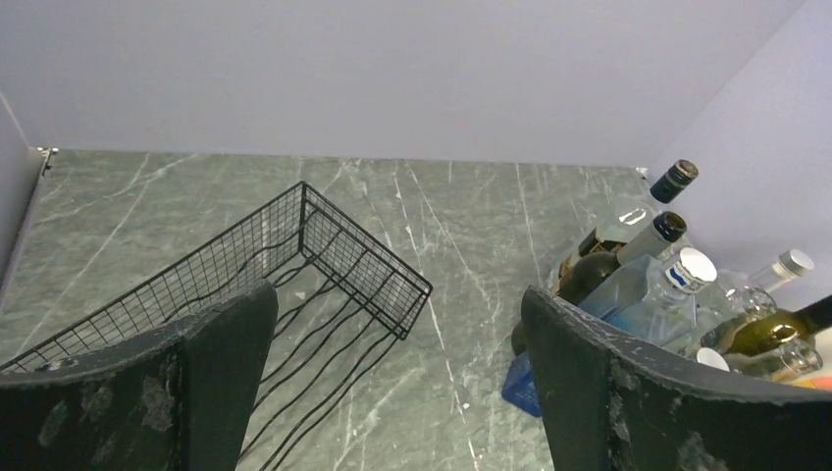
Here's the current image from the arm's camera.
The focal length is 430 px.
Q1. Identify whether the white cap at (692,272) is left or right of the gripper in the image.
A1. Right for the white cap at (692,272).

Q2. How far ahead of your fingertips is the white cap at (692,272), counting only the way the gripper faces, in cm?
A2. 11.1 cm ahead.

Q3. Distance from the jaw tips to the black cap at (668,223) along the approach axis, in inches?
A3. That'd be 7.2 in.

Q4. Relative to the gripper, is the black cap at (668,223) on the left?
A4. no

